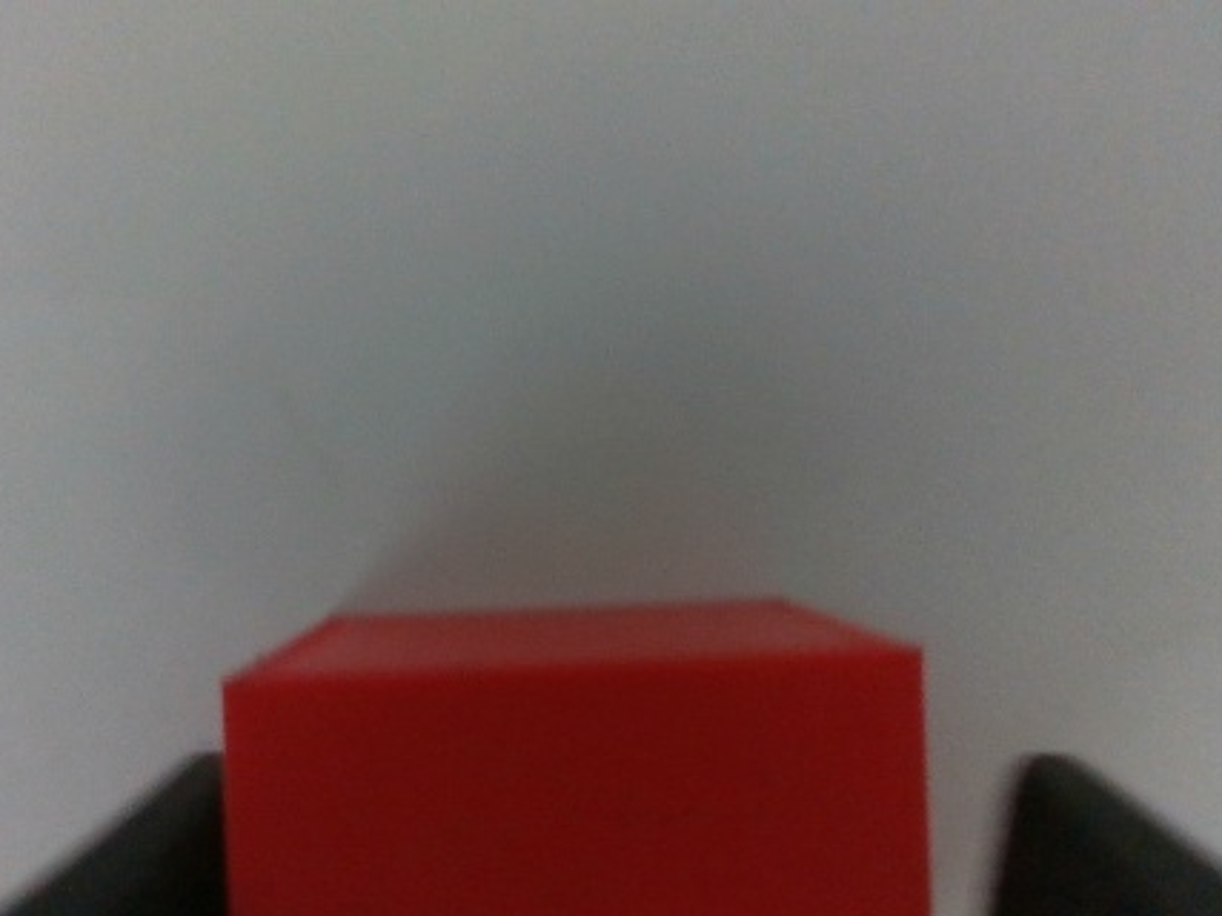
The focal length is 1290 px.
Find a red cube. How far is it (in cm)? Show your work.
Pixel: (582, 805)
Edge pixels: (227, 815), (925, 815)
Apparent span = 925 - 227 = 698 px
Physical span: about 5.6 cm
Depth = focal length * physical span / apparent span = 1290 * 5.6 / 698 = 10.3 cm
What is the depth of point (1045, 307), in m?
0.150
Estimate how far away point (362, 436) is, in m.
0.146
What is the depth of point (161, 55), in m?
0.144
